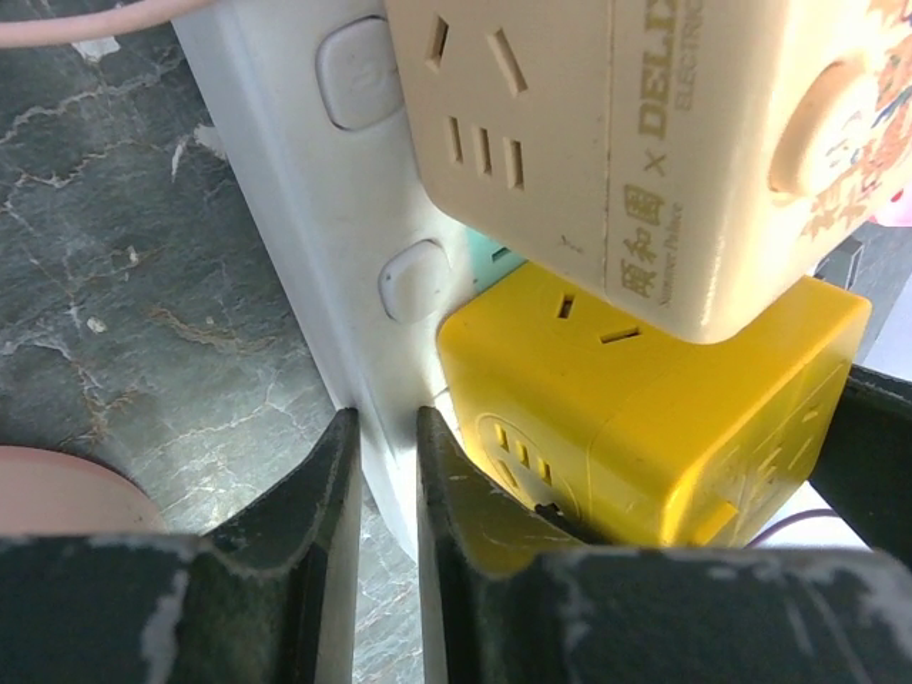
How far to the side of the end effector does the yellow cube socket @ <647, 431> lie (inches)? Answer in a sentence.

Seen from the wrist camera, the yellow cube socket @ <647, 431> is offset from the fingertips by 1.7 inches to the right.

